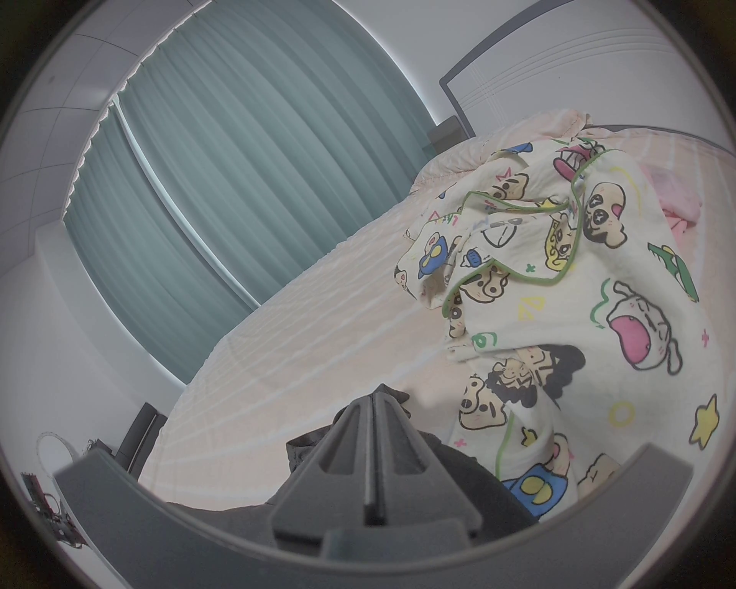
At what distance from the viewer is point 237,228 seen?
1.162 meters

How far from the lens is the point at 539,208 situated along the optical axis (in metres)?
0.114

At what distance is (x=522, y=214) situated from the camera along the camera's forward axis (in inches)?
4.84

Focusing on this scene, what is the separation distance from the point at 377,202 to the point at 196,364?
2.238 m

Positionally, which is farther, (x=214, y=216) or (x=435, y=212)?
(x=214, y=216)

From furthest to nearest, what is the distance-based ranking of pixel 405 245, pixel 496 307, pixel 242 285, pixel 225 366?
pixel 242 285, pixel 225 366, pixel 405 245, pixel 496 307

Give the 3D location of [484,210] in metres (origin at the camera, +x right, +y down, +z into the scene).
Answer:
(0.104, -0.074, 0.153)

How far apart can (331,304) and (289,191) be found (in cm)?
104.9

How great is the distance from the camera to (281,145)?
0.990 metres

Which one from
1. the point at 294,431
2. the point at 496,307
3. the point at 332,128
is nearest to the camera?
the point at 496,307

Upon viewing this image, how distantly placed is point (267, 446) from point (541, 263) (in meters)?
0.343

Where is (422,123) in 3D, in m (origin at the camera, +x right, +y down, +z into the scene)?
(0.379, -1.168, 1.070)

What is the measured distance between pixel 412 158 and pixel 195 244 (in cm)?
164.5

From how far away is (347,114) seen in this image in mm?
975

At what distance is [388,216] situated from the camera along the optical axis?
801 millimetres

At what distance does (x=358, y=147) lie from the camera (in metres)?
1.084

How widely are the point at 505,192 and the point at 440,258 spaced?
8.6cm

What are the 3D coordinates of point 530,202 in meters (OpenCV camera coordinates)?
(0.129, -0.073, 0.121)

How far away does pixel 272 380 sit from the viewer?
0.331 meters

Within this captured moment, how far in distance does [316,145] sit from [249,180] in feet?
1.567

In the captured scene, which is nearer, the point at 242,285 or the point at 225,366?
the point at 225,366

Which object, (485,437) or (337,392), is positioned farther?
(337,392)

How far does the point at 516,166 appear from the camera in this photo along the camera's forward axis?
0.424 feet
